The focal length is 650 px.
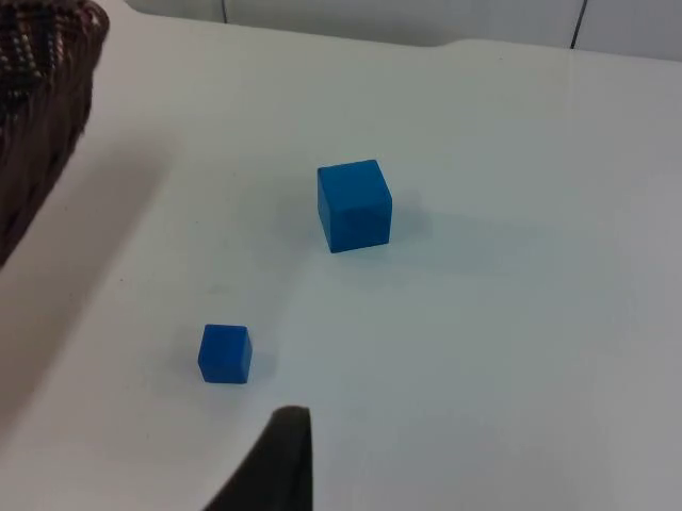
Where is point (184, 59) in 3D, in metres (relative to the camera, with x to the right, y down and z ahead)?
(-0.167, -0.233, 0.706)

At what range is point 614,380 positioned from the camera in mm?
446

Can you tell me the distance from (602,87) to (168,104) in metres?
0.44

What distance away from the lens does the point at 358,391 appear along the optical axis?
1.445 ft

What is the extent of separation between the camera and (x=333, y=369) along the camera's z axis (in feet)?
1.48

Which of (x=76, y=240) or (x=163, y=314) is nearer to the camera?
(x=163, y=314)

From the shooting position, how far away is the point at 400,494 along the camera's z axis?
39.5 centimetres

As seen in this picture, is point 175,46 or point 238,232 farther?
point 175,46

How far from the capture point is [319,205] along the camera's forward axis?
0.54 metres

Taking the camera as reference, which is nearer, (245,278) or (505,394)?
(505,394)

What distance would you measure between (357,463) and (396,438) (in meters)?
0.03

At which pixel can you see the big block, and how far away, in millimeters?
[355, 204], 487 millimeters

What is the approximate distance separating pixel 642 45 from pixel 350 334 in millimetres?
483

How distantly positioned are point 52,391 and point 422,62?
1.611 ft

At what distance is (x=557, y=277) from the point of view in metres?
0.51

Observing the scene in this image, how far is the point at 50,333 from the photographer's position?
0.47m

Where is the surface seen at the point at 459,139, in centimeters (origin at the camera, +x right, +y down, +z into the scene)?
(11.4, -12.8, 61.7)

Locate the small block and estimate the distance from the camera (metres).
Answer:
(224,355), 0.427 metres

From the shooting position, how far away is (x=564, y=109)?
0.65 m
